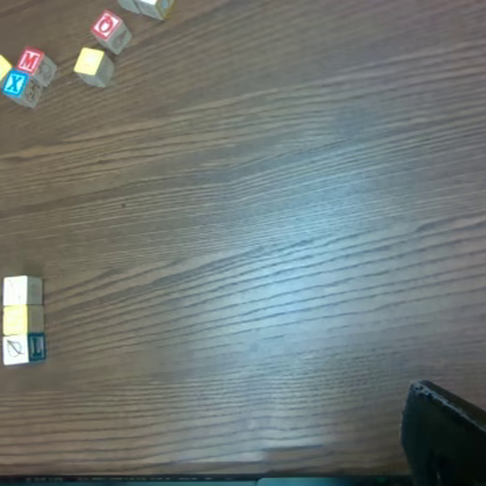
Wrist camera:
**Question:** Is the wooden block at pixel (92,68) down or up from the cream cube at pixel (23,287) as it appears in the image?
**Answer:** up

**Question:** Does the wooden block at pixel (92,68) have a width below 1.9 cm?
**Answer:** no

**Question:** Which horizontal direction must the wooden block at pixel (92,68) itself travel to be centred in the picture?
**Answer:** right

